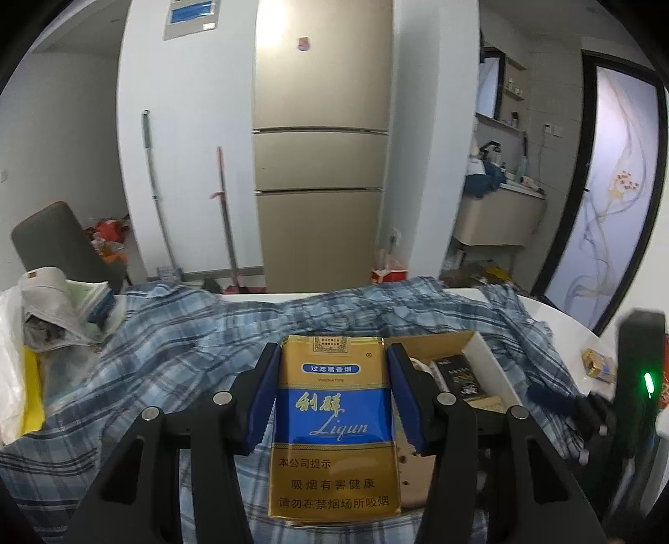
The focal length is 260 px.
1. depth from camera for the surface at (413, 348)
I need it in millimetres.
288 millimetres
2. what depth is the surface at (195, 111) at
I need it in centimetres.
102.4 centimetres
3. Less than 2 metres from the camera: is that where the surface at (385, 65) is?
yes
